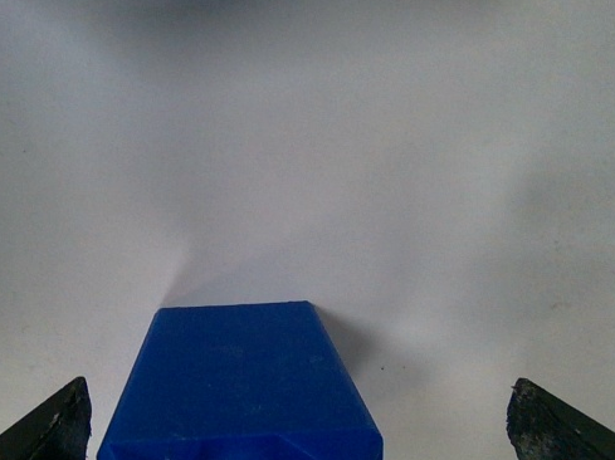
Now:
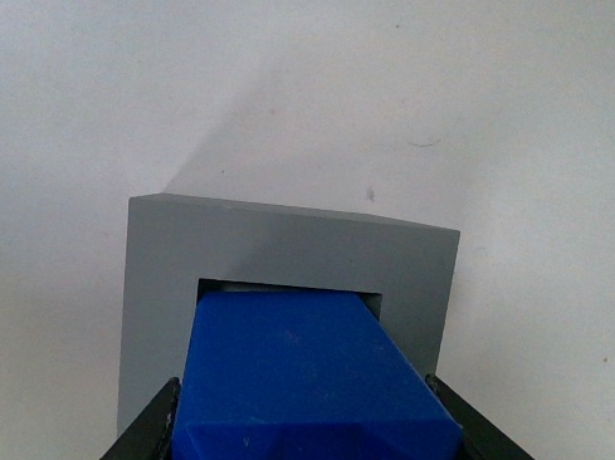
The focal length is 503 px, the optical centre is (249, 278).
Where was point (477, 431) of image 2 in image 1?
on the gripper
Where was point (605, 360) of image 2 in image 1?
out of view
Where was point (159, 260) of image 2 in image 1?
out of view
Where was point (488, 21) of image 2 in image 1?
out of view
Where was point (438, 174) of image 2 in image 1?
out of view
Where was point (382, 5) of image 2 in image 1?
out of view
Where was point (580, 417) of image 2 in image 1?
out of view
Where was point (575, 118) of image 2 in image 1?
out of view
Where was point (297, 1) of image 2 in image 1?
out of view
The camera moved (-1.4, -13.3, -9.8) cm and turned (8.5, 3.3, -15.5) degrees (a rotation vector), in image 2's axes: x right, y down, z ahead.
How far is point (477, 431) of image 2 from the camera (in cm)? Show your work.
In image 1: it moves with the camera, so can't triangulate
Estimated depth ≈ 7.9 cm
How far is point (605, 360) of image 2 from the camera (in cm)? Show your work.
In image 1: out of view, so can't triangulate
Estimated depth ≈ 24.1 cm
